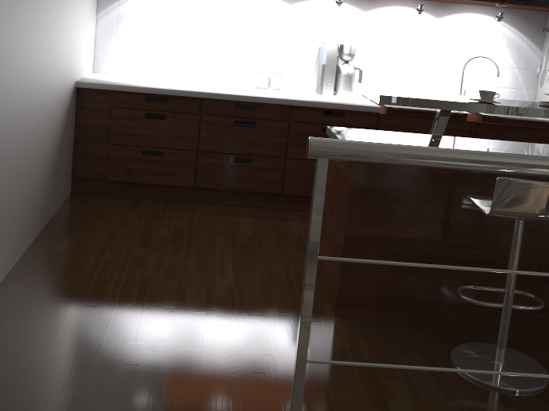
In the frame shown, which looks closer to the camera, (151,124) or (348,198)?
(348,198)

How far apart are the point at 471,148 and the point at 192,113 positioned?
199 centimetres

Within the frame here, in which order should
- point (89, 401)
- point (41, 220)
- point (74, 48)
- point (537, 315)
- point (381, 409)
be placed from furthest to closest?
point (74, 48), point (41, 220), point (537, 315), point (381, 409), point (89, 401)

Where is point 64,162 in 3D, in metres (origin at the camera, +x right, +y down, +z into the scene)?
(-1.38, -0.28, 4.52)

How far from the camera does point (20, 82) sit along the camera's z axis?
323cm

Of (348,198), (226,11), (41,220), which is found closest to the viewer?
(348,198)

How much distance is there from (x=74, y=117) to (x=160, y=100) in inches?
23.5

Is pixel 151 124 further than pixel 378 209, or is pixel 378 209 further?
pixel 151 124

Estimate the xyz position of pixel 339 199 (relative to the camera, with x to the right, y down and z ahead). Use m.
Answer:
(0.31, -0.03, 3.42)

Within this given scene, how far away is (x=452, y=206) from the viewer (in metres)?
3.28

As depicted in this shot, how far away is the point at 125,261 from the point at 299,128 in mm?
1669

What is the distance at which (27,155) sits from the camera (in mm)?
3532

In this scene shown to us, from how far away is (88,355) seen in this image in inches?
109

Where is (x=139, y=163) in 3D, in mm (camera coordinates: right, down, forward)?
(-938, -289, 4807)

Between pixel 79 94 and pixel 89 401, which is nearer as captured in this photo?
pixel 89 401

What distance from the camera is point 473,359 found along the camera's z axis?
3.06m

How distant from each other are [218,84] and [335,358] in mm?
2816

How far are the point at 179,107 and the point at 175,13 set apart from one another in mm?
902

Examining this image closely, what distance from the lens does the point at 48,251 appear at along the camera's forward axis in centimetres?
377

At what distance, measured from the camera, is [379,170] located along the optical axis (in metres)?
3.20

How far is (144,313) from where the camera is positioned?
10.4 feet

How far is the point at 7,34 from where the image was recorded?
2.93 m

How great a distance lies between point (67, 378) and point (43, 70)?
177 cm
